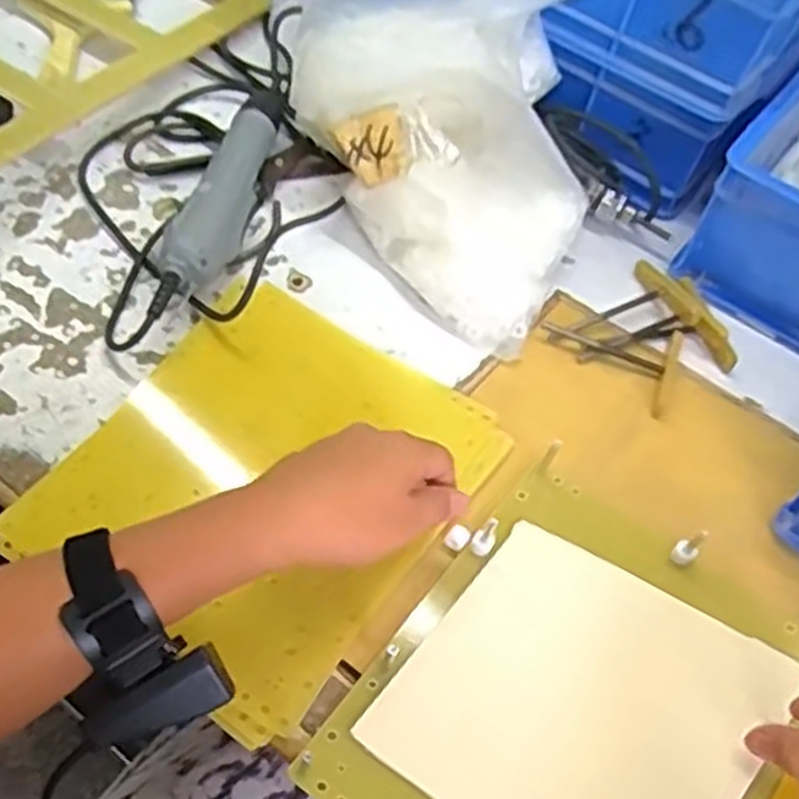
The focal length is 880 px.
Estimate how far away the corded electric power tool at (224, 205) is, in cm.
59.9
